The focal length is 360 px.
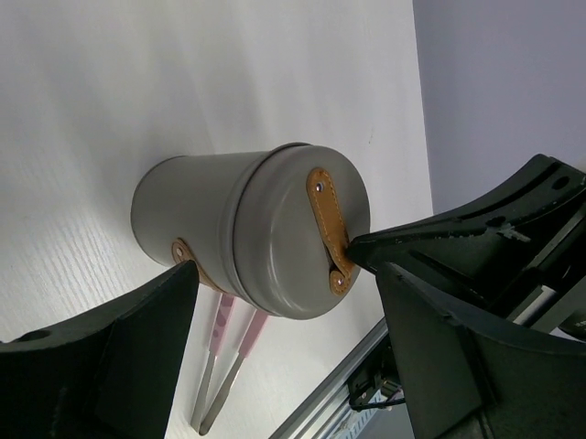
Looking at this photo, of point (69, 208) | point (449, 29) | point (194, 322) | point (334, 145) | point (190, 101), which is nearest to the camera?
point (69, 208)

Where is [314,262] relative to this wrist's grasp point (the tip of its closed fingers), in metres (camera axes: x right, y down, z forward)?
(0.013, 0.004, 0.055)

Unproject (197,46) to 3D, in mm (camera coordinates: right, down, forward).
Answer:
(-88, -160, 321)

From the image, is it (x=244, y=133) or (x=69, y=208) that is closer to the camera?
(x=69, y=208)

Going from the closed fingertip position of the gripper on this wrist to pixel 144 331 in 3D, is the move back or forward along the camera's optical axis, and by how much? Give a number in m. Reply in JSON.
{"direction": "back", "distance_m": 0.055}

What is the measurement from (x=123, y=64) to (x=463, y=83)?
587 millimetres

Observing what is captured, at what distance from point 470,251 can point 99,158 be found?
26.8 centimetres

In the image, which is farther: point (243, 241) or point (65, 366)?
point (243, 241)

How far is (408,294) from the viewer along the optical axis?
0.11 m

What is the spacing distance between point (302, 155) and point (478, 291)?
0.405 ft

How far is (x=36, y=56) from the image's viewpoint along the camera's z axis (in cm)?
24.1

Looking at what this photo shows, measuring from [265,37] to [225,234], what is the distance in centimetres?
27.1

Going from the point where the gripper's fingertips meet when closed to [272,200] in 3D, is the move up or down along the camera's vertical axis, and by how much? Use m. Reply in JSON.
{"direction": "up", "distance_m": 0.031}

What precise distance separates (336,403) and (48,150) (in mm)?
490

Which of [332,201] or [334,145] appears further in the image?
[334,145]

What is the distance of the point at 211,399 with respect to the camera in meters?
0.37

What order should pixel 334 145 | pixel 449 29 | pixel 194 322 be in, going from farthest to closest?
pixel 449 29 → pixel 334 145 → pixel 194 322

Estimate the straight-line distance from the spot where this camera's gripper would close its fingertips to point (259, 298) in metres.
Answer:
0.05

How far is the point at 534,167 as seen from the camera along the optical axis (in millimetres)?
196

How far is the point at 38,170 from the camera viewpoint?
9.78 inches

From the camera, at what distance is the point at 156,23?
294mm

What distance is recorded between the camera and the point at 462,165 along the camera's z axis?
2.317ft

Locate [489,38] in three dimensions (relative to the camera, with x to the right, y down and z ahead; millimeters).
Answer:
(325, -307, 589)

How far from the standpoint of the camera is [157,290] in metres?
0.11

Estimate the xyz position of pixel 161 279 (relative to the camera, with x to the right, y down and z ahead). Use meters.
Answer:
(-0.044, 0.019, 0.119)

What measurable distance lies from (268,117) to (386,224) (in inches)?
11.39

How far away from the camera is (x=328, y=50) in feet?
1.45
